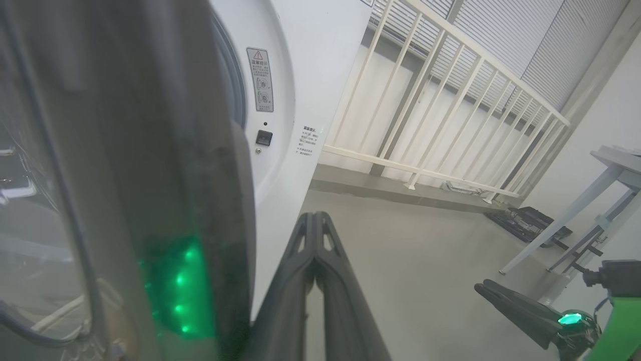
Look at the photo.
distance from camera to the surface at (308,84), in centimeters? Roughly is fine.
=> About 29 centimeters
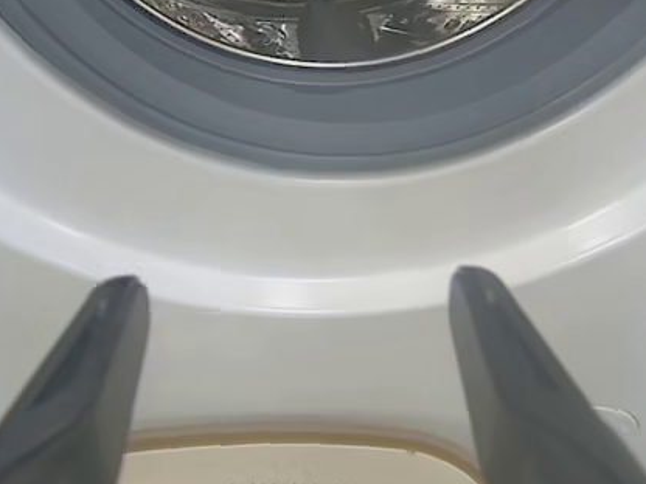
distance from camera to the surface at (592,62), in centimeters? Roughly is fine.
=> About 29 centimeters
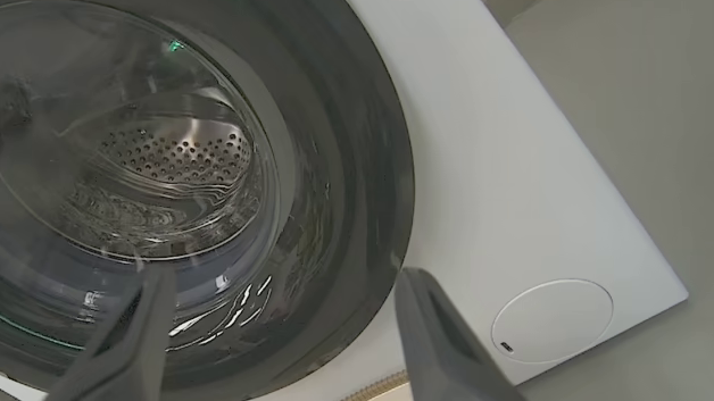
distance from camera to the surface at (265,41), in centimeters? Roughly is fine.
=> About 32 centimeters
